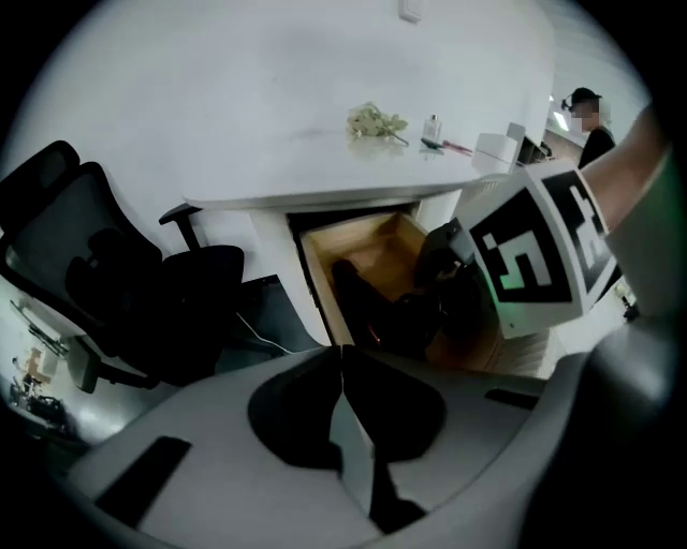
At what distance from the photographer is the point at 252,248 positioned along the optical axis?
1.927 ft

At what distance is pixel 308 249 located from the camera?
0.234 m

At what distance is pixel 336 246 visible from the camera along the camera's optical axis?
295 millimetres

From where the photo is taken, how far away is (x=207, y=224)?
1.504ft

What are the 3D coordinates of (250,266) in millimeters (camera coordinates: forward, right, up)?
(644, -396, 20)

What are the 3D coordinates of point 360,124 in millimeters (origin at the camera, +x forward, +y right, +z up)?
(354, 48, 403)

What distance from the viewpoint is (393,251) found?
31.1cm

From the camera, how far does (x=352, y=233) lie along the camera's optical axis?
0.286 meters

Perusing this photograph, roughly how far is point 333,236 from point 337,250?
33 millimetres

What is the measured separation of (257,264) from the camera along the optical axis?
657 mm

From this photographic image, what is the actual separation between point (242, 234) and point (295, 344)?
520 millimetres

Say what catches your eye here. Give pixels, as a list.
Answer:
- black office chair (117, 288)
- white desk (271, 144)

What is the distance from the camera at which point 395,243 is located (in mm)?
313

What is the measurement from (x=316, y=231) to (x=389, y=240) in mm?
150

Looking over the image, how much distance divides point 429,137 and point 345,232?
524 mm
